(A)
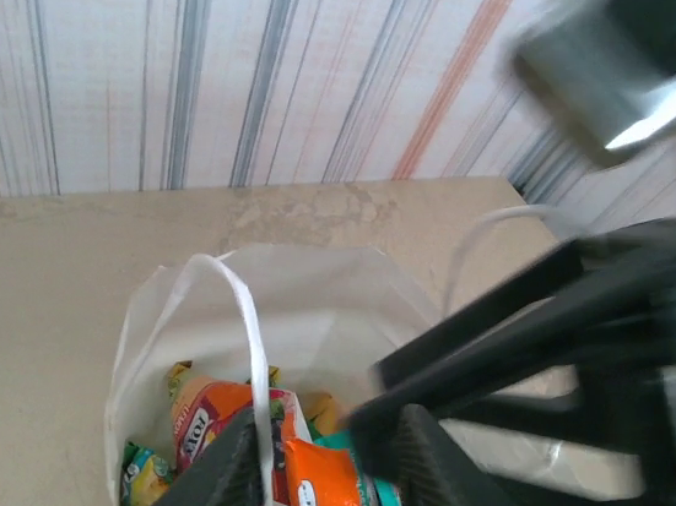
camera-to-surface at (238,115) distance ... 54.7 centimetres
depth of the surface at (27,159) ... 47.7 centimetres
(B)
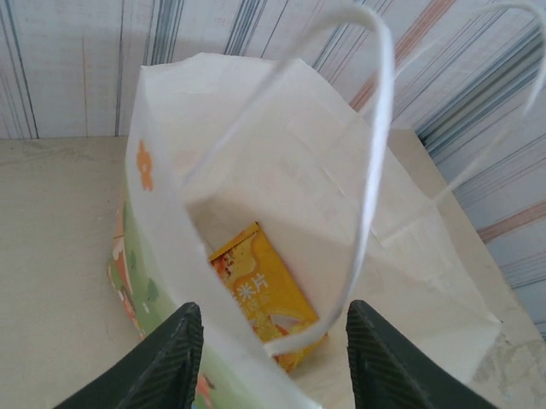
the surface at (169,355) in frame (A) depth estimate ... 26.7 centimetres
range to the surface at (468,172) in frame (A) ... 82.7 centimetres
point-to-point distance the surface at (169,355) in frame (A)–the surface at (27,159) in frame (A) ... 34.2 centimetres
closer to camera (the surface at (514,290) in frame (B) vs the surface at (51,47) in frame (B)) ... The surface at (51,47) in frame (B)
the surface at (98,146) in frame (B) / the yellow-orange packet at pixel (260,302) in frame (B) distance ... 28.7 centimetres
